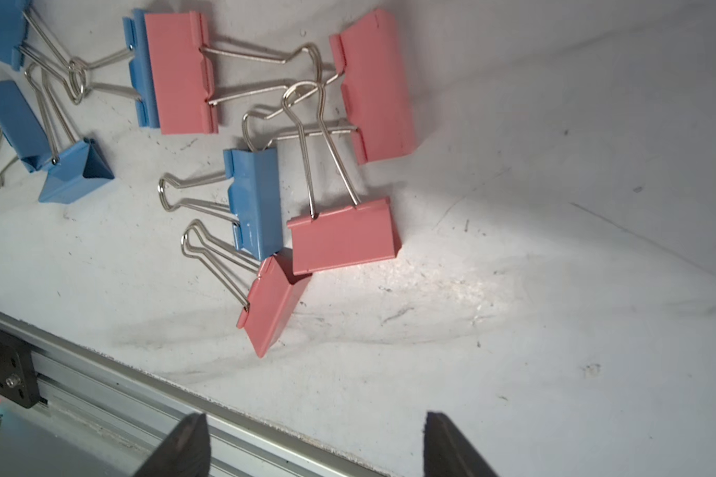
> Judging by the camera view, is the salmon-pink clip at pixel <271, 299> farther away than 200 mm from the gripper's fingertips, straight-line?
1. Yes
2. No
2.
> Tell me if the pink clip at pixel <365, 47> is up or down from the salmon-pink clip at pixel <271, 299> in this photo.
1. up
2. down
1.
> Which lateral side of the fingertips, as seen in the photo, is the pink clip at pixel <365, 47> on?
1. right
2. left
1.
